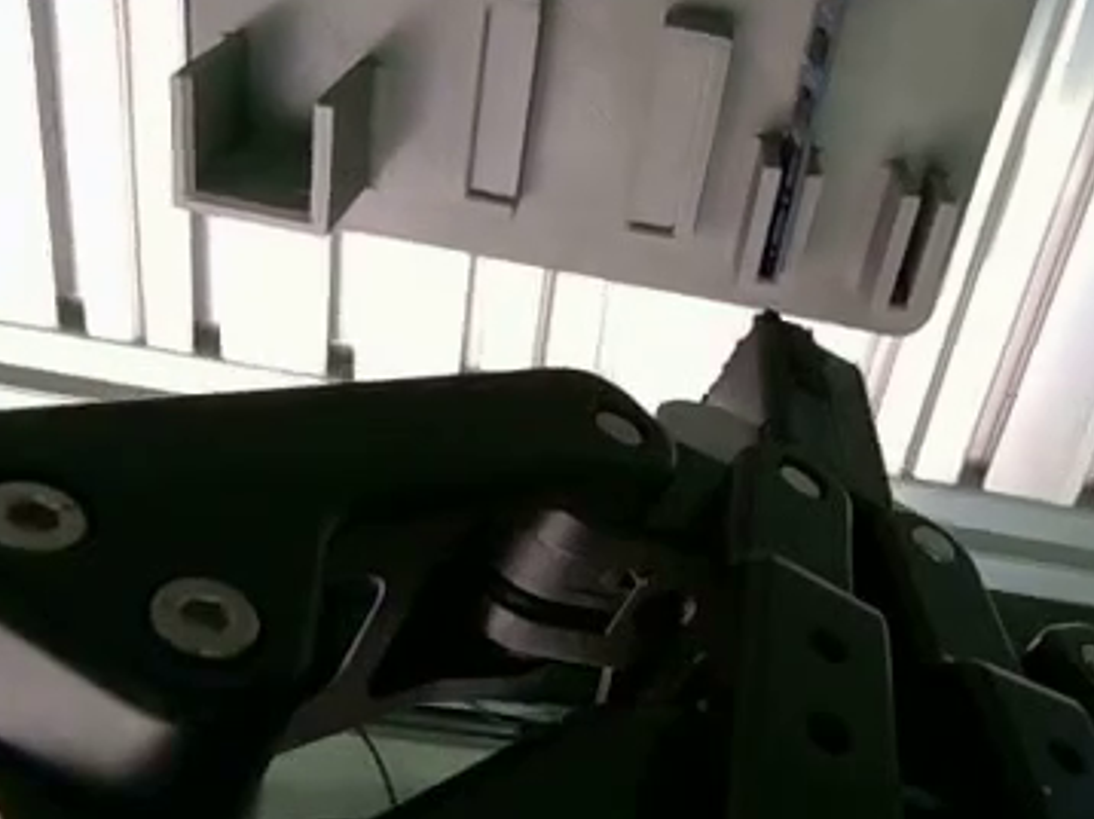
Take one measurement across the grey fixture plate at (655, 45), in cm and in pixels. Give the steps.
Actual span ≈ 21.0 cm
Edge pixels: (194, 45), (1016, 45)
Span in the image = 1016 − 194 = 822 px
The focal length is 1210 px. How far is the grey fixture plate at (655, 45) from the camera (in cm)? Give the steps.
Depth = focal length × actual span ÷ span in the image = 1210 × 21.0 ÷ 822 = 30.9 cm
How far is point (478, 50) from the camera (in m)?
0.298
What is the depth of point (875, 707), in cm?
9.0
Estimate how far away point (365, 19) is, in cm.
30.4
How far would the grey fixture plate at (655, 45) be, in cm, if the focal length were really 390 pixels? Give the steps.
Depth = focal length × actual span ÷ span in the image = 390 × 21.0 ÷ 822 = 10.0 cm
